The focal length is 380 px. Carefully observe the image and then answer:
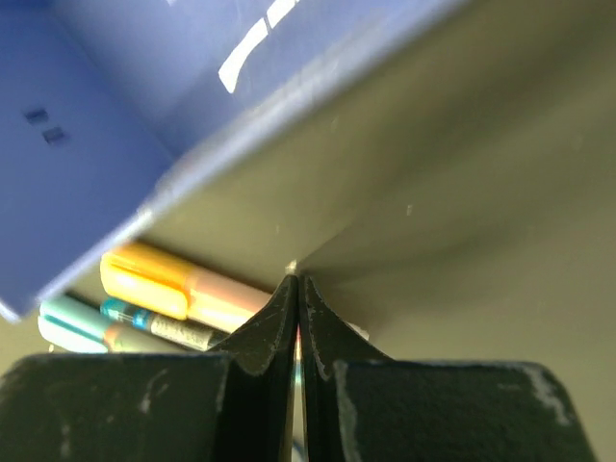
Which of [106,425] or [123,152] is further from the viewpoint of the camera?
[123,152]

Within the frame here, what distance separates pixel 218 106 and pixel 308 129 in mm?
30

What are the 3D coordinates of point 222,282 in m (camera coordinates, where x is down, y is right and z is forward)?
(0.020, -0.035, 0.156)

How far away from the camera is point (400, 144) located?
0.114 m

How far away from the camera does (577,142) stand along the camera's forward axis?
0.329 ft

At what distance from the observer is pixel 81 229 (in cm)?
9.5

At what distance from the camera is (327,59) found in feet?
0.345

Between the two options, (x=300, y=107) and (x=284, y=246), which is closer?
(x=300, y=107)

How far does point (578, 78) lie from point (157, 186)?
0.121m

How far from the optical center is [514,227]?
0.116 metres

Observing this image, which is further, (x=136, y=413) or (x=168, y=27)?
(x=168, y=27)

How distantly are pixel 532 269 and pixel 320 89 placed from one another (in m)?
0.088

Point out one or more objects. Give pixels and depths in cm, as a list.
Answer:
- purple bin [96, 125]: 11.2 cm
- orange-yellow highlighter [184, 289]: 15.2 cm

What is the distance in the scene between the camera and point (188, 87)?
0.121 metres

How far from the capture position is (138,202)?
111mm

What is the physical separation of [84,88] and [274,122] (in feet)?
0.193

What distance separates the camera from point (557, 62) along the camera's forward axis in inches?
3.67

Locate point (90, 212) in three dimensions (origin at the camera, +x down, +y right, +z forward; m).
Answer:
(-0.006, -0.057, 0.099)
